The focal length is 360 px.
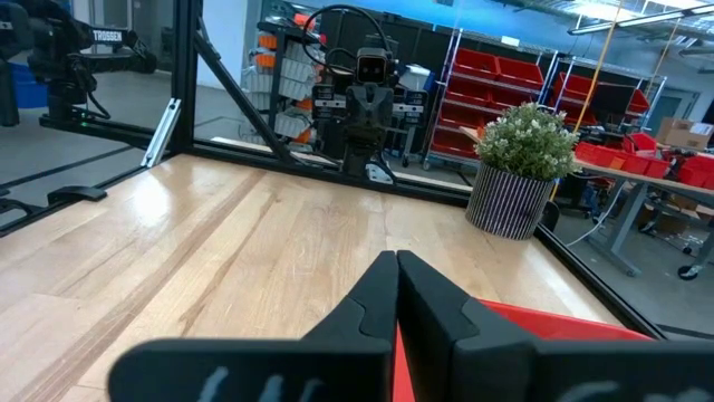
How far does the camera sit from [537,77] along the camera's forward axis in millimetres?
3198

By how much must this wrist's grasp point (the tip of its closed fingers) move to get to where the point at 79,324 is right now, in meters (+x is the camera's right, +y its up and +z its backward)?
(-0.227, -0.077, -0.168)

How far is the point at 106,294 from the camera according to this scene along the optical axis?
31.2 centimetres

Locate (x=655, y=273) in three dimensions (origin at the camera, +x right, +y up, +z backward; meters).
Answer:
(1.963, -0.468, -2.349)

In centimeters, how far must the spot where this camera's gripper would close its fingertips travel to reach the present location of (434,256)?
40.5

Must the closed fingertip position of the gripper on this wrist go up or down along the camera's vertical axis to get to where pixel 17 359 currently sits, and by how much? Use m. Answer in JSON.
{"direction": "down", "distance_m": 0.088}

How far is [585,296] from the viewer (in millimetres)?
477

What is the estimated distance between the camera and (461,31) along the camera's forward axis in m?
3.217

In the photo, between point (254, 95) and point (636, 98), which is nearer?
point (254, 95)

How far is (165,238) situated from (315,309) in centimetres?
19.8

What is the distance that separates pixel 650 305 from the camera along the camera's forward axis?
1945 millimetres

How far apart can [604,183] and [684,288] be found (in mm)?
1061

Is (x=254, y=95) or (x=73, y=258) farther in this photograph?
(x=254, y=95)

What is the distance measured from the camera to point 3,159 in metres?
2.099

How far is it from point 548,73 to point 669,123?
109.7 centimetres

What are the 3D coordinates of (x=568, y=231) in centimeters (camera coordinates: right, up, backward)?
(158.9, -22.4, -269.8)

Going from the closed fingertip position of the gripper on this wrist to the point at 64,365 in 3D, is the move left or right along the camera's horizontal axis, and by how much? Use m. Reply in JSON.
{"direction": "left", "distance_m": 0.212}

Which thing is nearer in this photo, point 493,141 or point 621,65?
point 493,141

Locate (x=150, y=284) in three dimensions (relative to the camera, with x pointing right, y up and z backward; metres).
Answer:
(-0.194, -0.077, -0.334)

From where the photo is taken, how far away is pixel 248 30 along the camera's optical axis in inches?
144.45

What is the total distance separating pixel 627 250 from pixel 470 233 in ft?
8.976

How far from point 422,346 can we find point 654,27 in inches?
188.50

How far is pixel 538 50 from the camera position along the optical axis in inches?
127.71

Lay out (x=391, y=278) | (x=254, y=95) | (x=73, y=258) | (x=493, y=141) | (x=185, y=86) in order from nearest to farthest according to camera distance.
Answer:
(x=391, y=278) < (x=73, y=258) < (x=493, y=141) < (x=185, y=86) < (x=254, y=95)

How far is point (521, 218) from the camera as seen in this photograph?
59.3 centimetres

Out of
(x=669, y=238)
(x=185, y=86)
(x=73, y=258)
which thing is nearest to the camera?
(x=73, y=258)

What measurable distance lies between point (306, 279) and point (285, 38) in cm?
208.6
